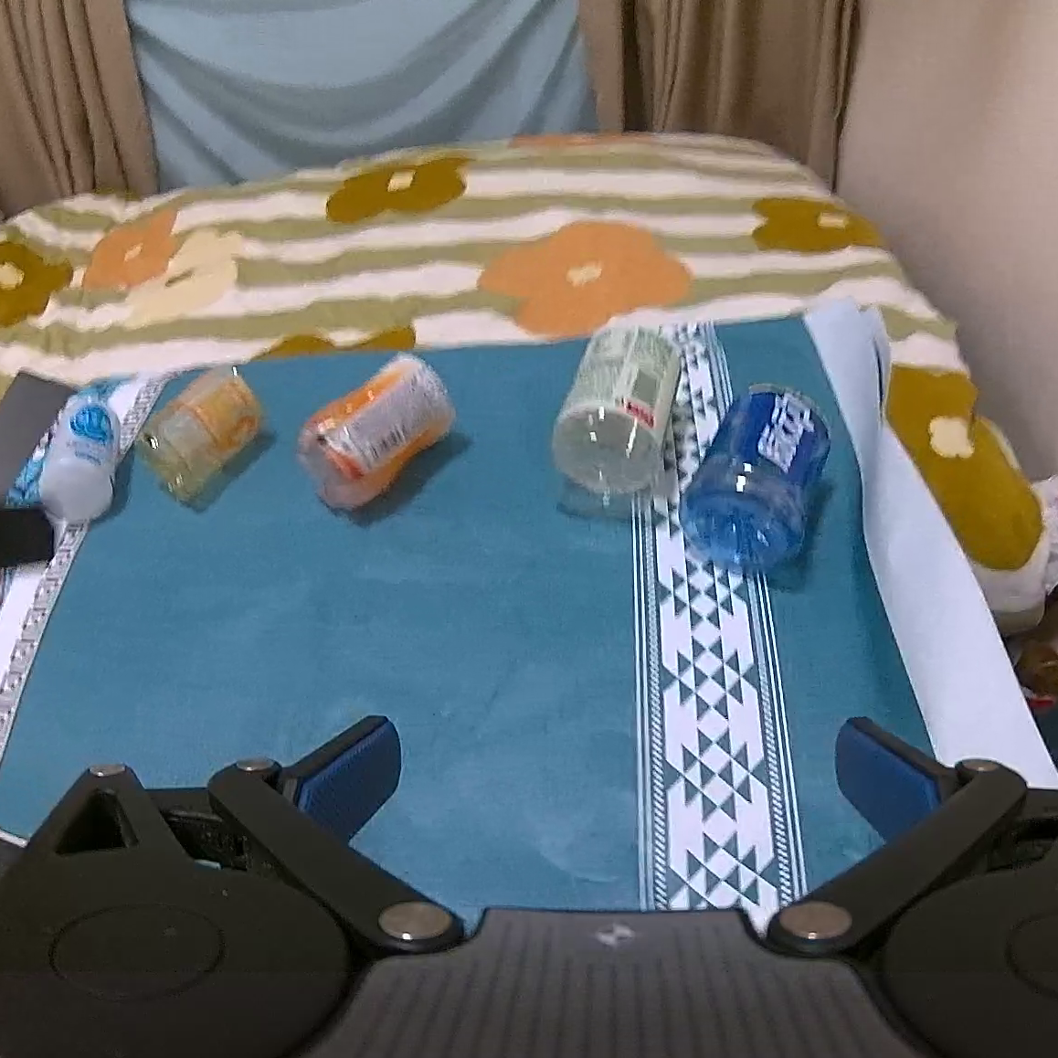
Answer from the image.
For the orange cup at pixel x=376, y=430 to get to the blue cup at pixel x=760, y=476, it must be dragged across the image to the right.
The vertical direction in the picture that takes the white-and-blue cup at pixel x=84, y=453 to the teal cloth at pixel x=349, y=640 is down.
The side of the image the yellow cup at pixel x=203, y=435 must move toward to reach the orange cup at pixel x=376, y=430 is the right.
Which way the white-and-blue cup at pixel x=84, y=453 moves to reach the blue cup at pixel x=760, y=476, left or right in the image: right.
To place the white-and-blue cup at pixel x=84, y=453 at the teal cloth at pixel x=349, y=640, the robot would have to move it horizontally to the right in the image.
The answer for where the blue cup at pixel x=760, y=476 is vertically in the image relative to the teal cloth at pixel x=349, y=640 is up.
